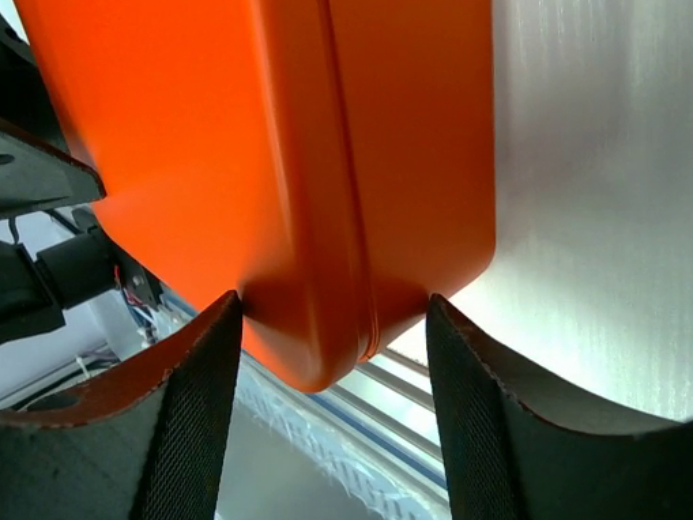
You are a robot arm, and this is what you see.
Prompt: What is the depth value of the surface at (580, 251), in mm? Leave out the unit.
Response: 139

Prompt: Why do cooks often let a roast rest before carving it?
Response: Resting helps the meat hold on to more of its juices when it is cut.

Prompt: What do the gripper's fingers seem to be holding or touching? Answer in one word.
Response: Box

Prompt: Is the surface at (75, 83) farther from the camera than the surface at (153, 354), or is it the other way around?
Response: surface at (75, 83)

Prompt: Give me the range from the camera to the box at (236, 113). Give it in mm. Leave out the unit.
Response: 100

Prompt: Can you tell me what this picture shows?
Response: A close-up view shows two dark gripper fingers at the rounded corner of a smooth orange box-like object with a seam, next to a pale silvery surface, with cables and equipment in the background.

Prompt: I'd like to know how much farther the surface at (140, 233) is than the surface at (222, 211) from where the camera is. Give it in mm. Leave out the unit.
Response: 70

